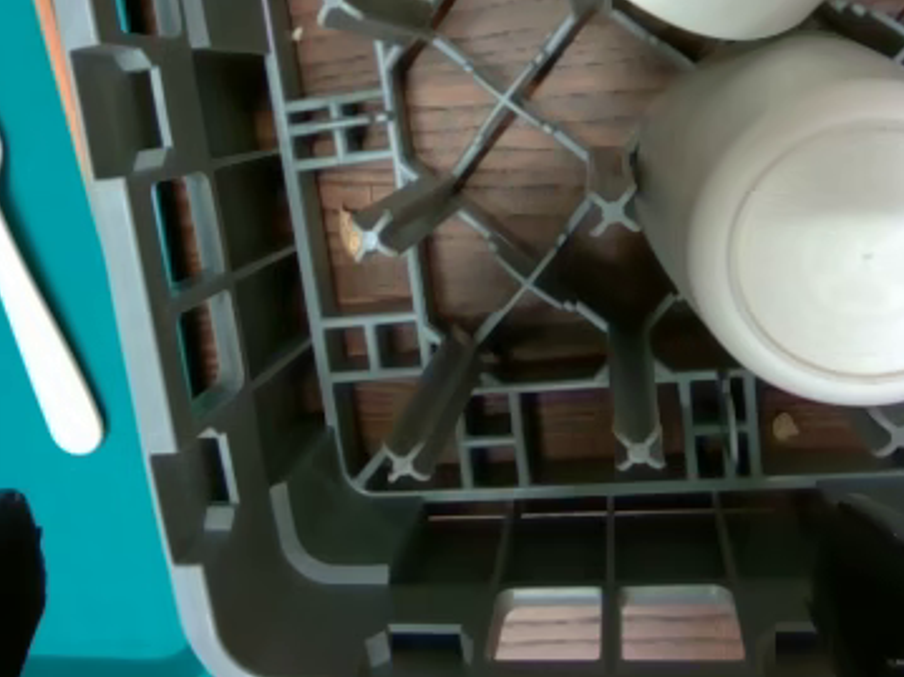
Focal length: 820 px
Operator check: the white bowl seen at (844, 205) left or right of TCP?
right
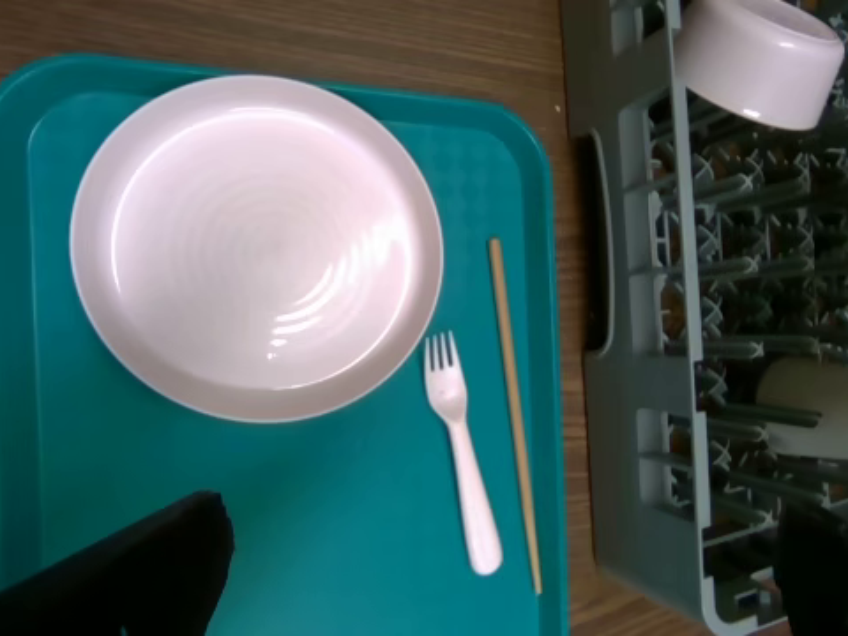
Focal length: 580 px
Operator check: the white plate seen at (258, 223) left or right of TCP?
left
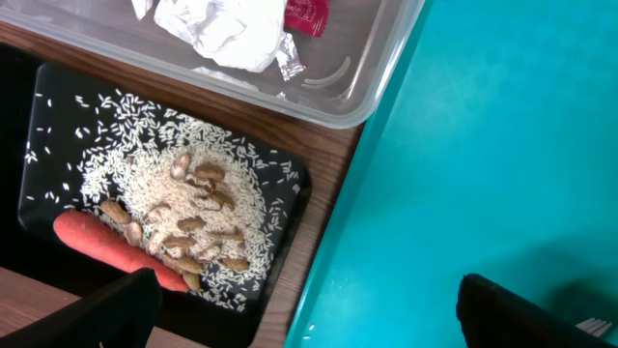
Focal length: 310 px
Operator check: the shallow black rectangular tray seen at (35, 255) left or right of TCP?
left
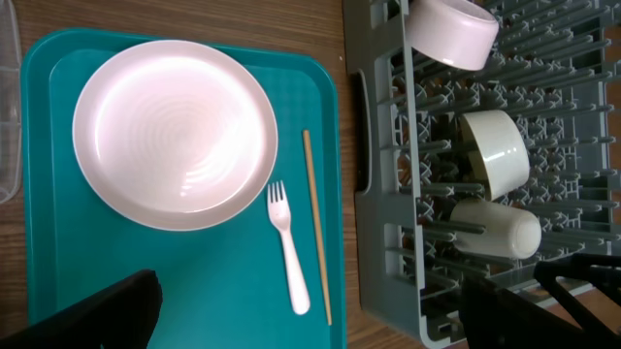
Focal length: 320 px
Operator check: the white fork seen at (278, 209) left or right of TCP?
left
